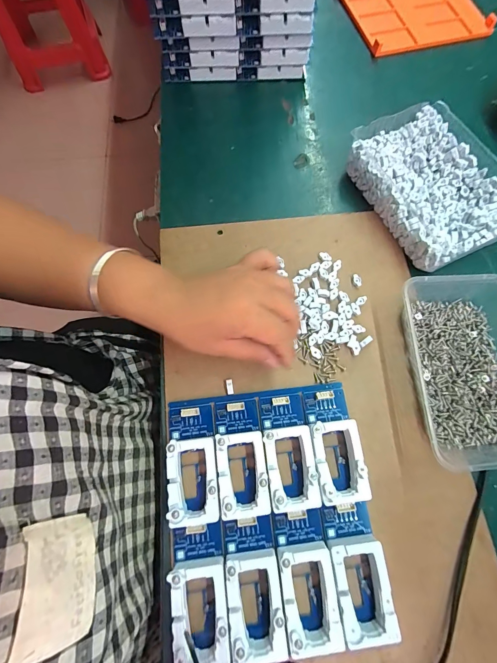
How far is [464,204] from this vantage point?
1.086 feet

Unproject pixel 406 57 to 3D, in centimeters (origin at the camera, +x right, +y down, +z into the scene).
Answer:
(22.6, -39.2, 43.0)

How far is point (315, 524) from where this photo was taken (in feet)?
0.87

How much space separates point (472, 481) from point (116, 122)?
1.77m

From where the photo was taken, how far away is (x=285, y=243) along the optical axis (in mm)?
337

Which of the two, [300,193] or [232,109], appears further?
[232,109]

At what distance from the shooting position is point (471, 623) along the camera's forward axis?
9.79 inches

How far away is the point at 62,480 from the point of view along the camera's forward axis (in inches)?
7.31

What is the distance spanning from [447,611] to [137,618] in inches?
9.19

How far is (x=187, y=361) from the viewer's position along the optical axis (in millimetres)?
302

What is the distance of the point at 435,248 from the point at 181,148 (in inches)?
12.40

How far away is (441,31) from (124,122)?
1.39 metres

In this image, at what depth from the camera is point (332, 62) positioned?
42.7cm

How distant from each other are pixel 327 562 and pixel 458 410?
17.0 centimetres

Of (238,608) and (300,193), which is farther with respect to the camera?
(300,193)

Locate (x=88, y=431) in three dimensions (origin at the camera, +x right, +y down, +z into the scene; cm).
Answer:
(-11.2, 7.0, 22.3)

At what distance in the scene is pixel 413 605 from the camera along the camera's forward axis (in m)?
0.25

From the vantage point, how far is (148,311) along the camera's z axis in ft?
0.79

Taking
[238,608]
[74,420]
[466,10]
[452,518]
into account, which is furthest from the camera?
[466,10]

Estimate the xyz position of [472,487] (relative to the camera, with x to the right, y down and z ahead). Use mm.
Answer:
(193, 133, 273)

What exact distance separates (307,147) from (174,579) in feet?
1.50

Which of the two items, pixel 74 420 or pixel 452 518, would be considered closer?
pixel 74 420

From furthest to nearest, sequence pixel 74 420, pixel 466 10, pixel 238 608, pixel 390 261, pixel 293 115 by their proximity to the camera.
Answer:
pixel 466 10, pixel 293 115, pixel 390 261, pixel 238 608, pixel 74 420
